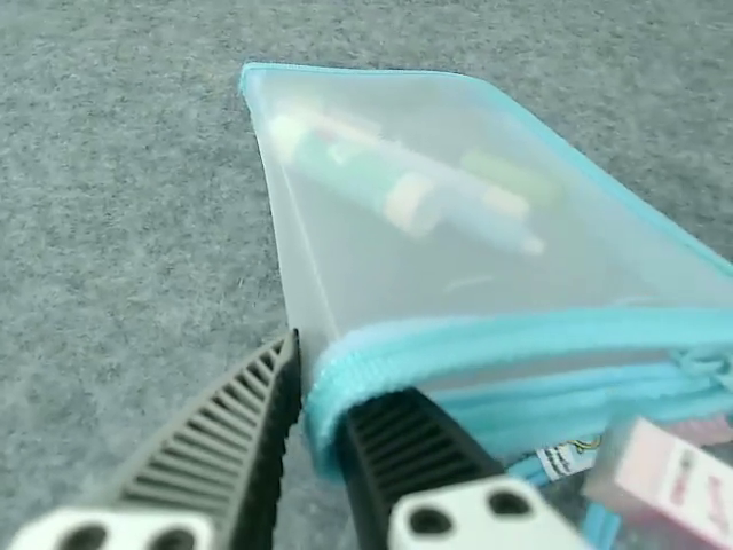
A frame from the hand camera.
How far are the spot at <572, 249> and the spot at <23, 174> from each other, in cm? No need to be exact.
25 centimeters.
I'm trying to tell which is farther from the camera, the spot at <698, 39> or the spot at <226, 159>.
The spot at <698, 39>.
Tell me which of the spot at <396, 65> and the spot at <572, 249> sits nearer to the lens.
The spot at <572, 249>.
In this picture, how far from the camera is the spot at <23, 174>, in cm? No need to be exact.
24 centimeters.
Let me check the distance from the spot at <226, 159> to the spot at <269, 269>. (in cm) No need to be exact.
7 centimeters.
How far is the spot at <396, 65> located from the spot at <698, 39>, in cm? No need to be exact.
20 centimeters.
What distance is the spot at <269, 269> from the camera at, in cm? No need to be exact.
23 centimeters.
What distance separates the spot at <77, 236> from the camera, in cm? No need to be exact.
23 centimeters.
